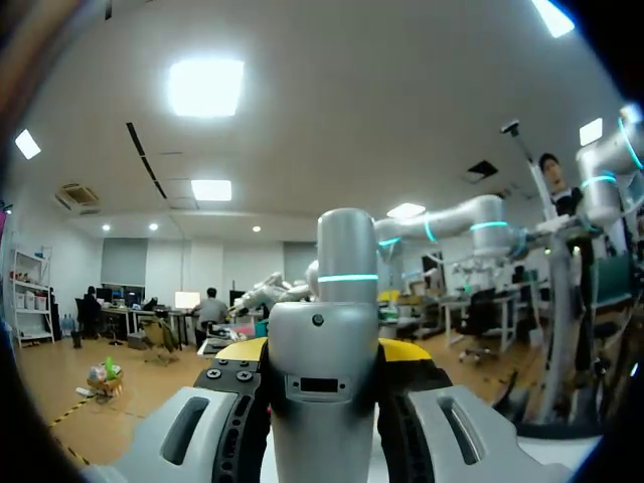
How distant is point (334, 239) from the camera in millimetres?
334

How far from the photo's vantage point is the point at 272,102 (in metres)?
1.484

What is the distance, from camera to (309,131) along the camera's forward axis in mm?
1935

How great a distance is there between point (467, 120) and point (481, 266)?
2.353m

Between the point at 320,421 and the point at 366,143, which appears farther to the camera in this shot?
the point at 366,143

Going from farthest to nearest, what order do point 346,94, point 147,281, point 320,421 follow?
point 147,281 > point 346,94 > point 320,421

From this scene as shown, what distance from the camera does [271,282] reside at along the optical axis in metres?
2.285

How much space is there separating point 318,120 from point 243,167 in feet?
3.845

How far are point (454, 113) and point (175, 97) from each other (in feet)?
8.363

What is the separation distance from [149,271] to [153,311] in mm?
1088

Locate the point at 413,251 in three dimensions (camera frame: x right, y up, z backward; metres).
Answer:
(2.256, -0.051, -5.299)

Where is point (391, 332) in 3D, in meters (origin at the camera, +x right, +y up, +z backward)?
(1.197, -1.545, -3.613)

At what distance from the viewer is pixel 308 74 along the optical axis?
1.241 meters

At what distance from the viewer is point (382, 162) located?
254.0cm

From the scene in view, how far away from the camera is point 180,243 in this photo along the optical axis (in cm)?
411.7

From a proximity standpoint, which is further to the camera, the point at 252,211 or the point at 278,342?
the point at 252,211

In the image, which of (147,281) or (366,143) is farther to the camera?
(147,281)

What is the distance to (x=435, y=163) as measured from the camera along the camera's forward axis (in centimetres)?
249.5

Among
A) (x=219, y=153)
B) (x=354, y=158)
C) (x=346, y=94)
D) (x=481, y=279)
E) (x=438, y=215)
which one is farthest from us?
(x=481, y=279)

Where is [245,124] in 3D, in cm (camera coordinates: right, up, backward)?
(-79.0, 120.1, -168.7)

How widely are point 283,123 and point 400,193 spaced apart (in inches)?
92.87

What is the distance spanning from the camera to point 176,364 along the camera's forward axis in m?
2.298

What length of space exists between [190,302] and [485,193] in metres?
6.354
